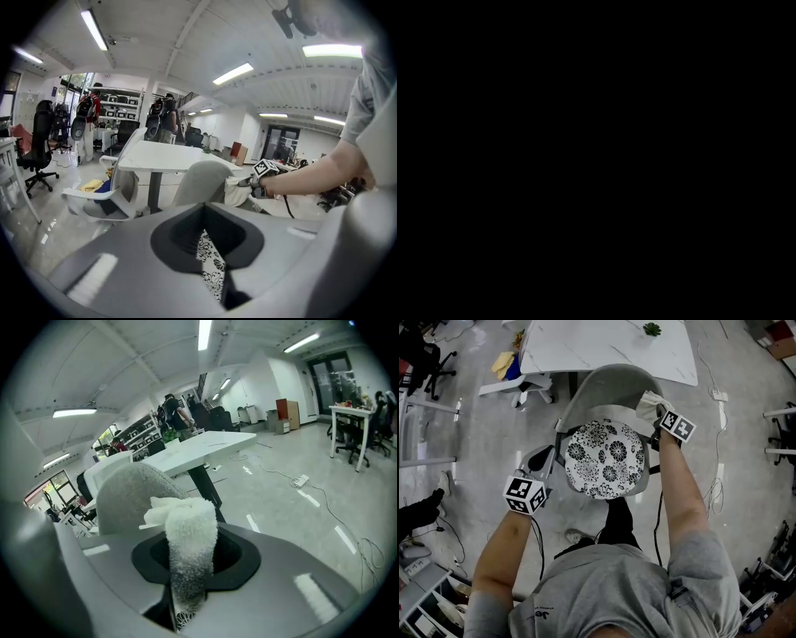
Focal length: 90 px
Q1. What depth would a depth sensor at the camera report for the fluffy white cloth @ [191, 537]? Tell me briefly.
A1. Close to 2.7 in.

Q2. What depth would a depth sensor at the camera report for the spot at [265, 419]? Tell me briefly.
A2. Close to 109.9 in.

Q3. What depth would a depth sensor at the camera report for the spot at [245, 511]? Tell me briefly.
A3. Close to 32.0 in.

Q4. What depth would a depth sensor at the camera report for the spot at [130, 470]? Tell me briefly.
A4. Close to 5.7 in.

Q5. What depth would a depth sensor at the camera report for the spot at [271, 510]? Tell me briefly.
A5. Close to 27.4 in.

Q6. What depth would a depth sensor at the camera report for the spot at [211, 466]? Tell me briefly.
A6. Close to 74.5 in.

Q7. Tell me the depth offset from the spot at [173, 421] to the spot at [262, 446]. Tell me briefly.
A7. It's 13.2 in deeper.

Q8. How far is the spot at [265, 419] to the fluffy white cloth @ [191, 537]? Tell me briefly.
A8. Roughly 169.6 in.

